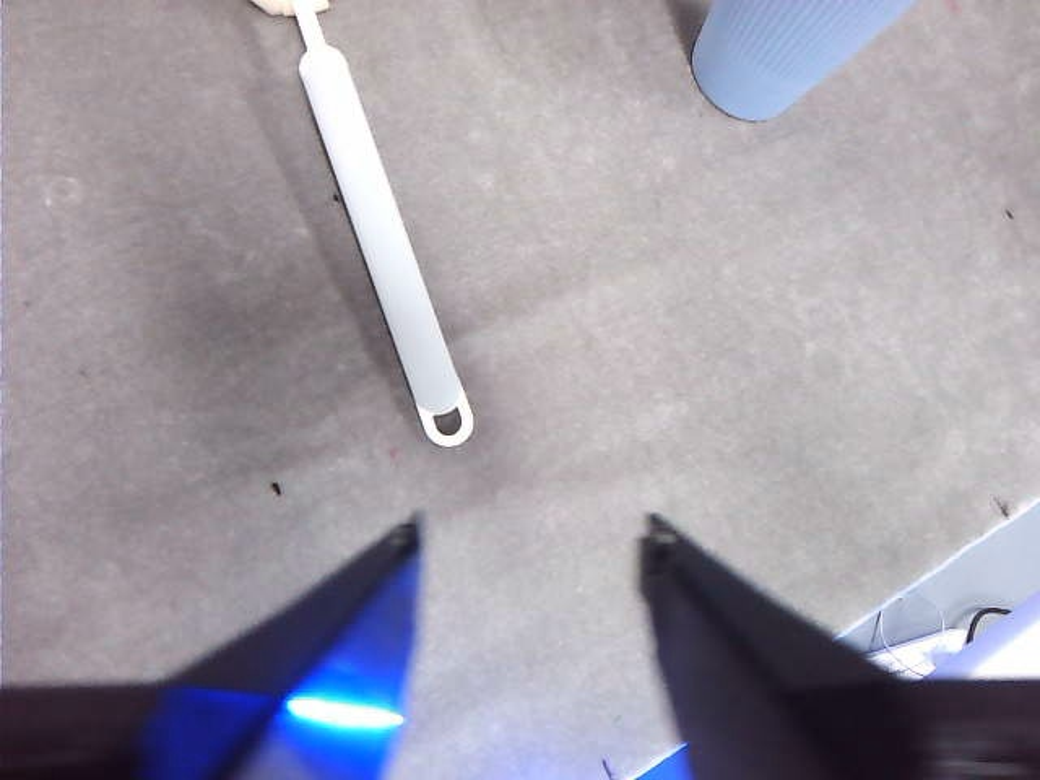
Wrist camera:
Operator: Looking at the picture, what's the actual width of the brush handle at pixel 439,394?
Robot: For the brush handle at pixel 439,394, the width is 1.8 centimetres.
Operator: What is the true length of the brush handle at pixel 439,394, not its size in pixels?
Robot: The actual length of the brush handle at pixel 439,394 is close to 17.4 centimetres.
